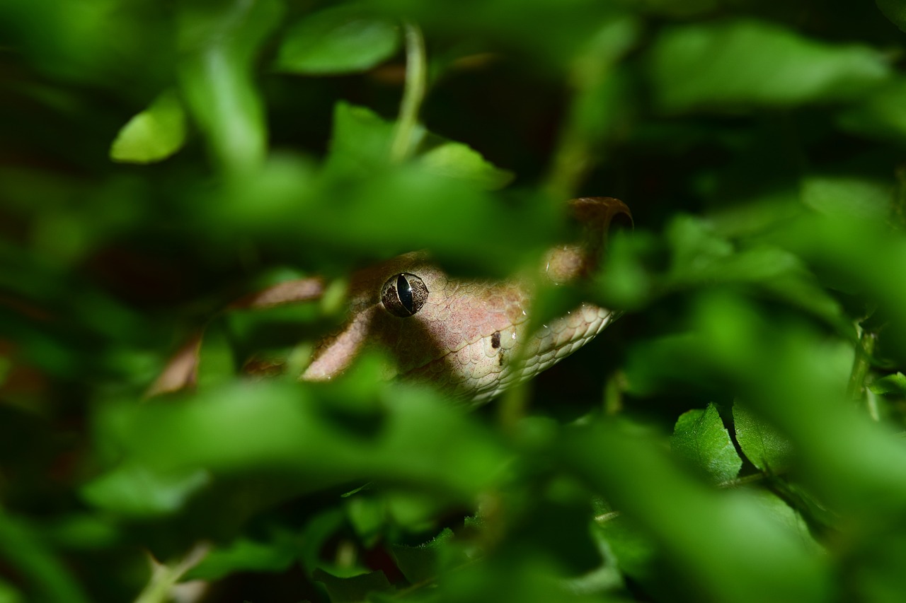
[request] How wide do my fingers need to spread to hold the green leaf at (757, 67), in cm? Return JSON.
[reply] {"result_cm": 0.7}
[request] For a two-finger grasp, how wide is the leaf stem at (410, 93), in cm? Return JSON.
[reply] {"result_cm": 0.2}
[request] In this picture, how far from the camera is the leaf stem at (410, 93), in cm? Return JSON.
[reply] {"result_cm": 13.2}
